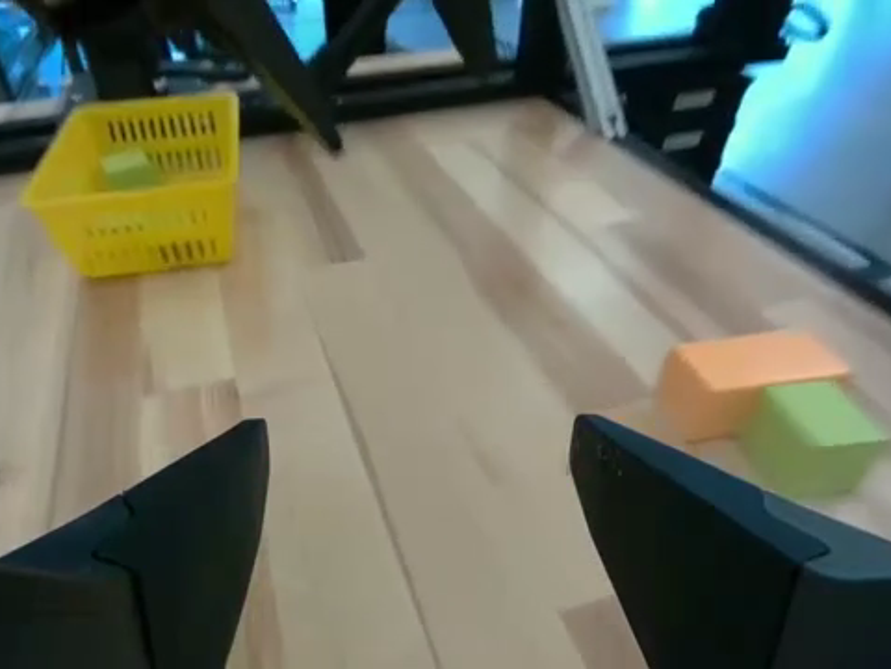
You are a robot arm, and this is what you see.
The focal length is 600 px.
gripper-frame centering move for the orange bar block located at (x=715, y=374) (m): 0.126 right, then 0.036 down
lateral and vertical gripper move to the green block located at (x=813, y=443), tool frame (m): 0.145 right, then 0.048 down
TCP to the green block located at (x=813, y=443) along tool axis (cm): 8.5
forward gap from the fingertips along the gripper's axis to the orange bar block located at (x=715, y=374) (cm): 11.7
